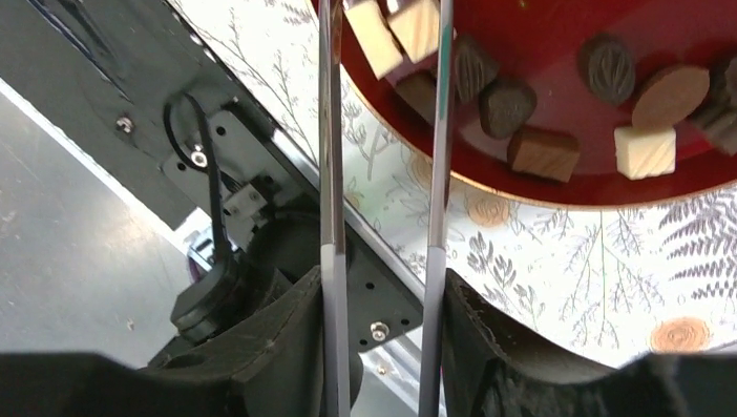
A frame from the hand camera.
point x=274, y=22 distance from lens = 24.8 centimeters.
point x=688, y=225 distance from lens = 26.8 centimeters.
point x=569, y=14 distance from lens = 21.9 centimeters.
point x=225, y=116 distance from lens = 27.3 centimeters.
